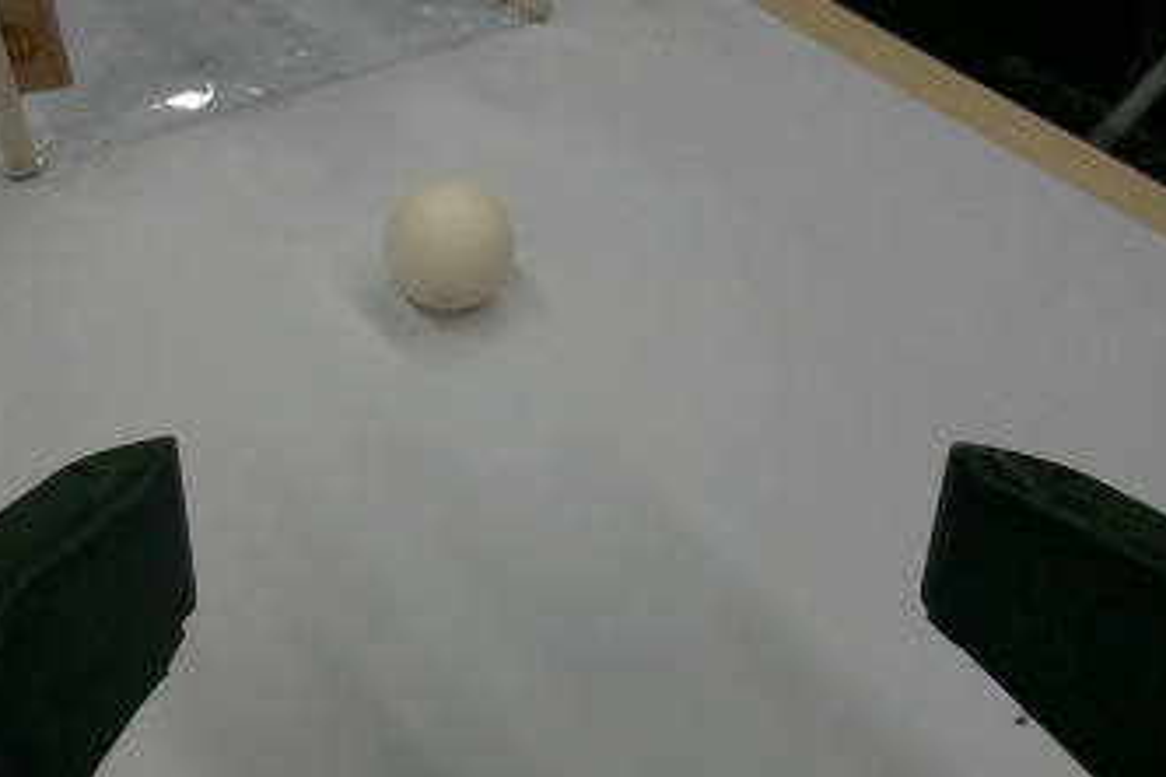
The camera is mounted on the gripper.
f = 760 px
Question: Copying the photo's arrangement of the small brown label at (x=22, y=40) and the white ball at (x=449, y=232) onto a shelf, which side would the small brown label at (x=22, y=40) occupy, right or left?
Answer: Left.

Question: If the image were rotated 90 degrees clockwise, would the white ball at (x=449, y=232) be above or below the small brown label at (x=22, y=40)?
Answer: Below.

